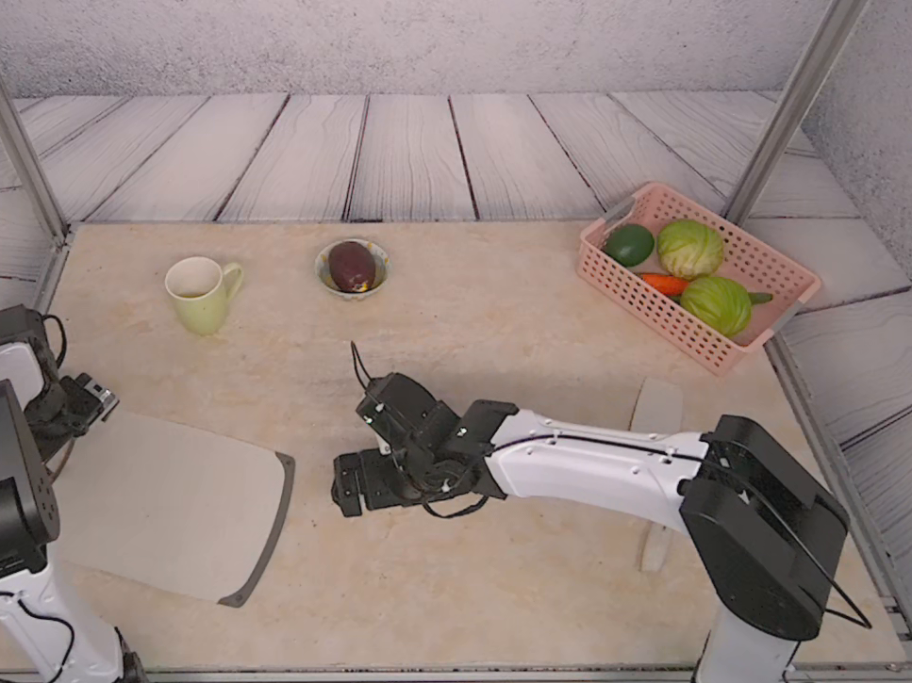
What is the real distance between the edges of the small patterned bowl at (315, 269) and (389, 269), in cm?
11.6
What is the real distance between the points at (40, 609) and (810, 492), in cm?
57.5
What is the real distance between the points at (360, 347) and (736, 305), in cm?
54.1
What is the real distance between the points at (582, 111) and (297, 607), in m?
0.813
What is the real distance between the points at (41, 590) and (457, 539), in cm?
50.4
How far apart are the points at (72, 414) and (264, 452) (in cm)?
25.1
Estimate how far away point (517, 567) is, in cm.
86.1
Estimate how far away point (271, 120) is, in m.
1.115
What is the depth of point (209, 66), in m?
1.049
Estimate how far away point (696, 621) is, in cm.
81.9
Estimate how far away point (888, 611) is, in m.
0.844
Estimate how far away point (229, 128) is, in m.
1.120
